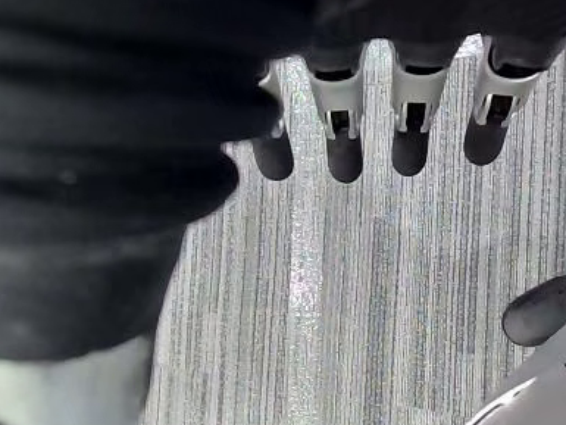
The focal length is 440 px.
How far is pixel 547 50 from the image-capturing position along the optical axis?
98 mm

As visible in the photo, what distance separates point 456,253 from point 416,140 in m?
0.42

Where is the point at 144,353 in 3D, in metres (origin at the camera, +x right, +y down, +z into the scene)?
(-0.023, 0.024, 0.076)

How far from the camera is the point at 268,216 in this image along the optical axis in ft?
2.17

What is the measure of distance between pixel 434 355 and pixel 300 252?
230mm

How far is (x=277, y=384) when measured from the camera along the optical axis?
64.1cm

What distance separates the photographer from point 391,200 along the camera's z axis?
0.58 meters

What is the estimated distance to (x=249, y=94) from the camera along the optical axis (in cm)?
6.4

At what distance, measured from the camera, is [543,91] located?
51.6cm

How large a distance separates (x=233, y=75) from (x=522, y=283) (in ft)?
1.80

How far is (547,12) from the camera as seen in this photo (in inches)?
3.00

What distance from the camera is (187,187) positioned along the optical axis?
64 millimetres

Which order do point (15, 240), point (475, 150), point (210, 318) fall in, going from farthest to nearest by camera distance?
point (210, 318)
point (475, 150)
point (15, 240)

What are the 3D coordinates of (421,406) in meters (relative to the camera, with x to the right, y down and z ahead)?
(0.181, 0.255, 0.552)

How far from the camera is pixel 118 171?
6.1cm

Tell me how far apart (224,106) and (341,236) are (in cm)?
55.9

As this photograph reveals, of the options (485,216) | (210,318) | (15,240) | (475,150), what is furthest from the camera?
(210,318)

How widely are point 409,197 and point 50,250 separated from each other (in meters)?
0.55

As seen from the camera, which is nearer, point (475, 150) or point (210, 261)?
point (475, 150)

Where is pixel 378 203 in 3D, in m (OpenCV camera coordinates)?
(0.130, -0.012, 0.593)

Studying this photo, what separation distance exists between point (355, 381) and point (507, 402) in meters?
0.50

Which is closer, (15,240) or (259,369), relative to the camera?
(15,240)

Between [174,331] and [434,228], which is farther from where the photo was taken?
[174,331]
